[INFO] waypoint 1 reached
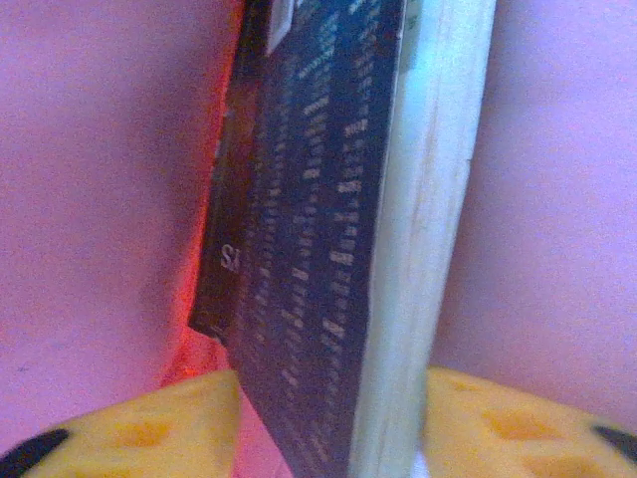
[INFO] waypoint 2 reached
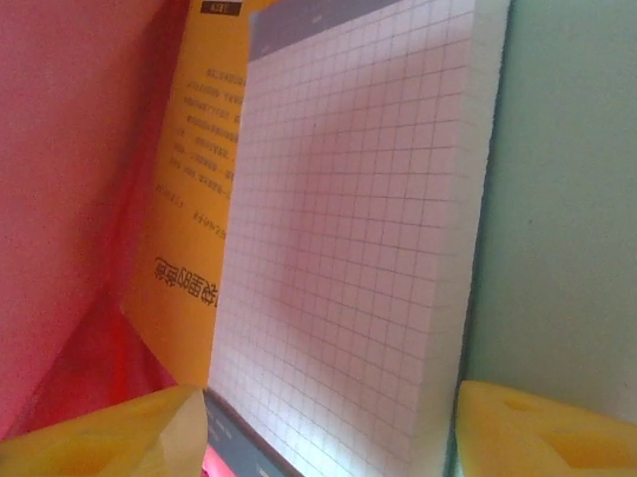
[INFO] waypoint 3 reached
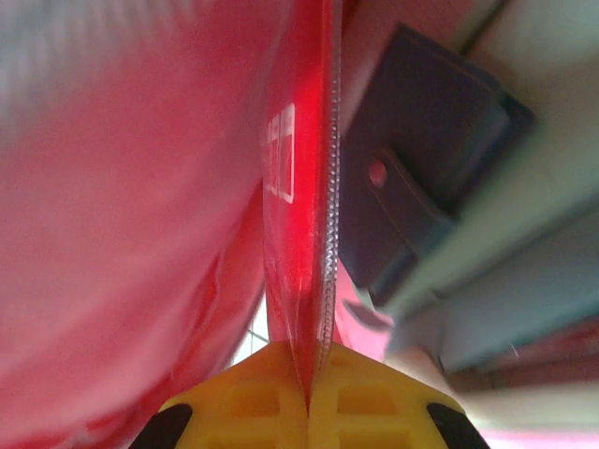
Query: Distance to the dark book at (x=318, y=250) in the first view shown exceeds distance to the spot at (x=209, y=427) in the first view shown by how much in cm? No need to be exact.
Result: 3
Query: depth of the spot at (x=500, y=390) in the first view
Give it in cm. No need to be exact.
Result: 8
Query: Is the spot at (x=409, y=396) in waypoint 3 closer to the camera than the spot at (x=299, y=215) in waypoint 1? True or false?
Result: True
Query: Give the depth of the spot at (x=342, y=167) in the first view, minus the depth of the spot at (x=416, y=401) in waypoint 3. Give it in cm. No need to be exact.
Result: 3
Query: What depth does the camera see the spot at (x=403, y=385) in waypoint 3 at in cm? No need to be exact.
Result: 7
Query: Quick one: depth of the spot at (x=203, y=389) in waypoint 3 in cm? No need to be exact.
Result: 7
